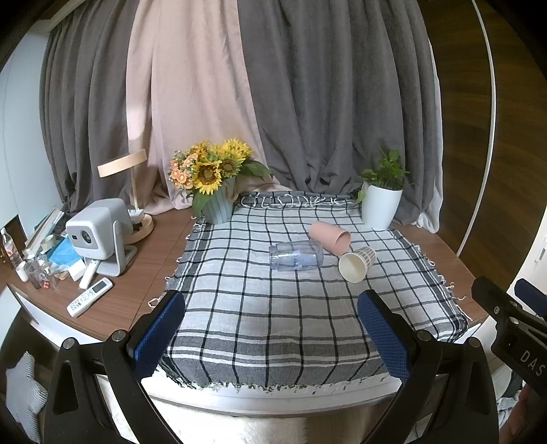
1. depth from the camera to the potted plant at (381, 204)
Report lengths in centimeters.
60.6 cm
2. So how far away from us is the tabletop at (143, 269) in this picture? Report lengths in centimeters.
50.2 cm
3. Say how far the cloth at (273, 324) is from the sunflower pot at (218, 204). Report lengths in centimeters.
42.7 cm
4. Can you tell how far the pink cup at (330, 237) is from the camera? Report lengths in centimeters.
53.1 cm
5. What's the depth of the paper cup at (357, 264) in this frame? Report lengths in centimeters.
44.1 cm
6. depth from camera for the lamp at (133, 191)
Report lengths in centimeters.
68.5 cm
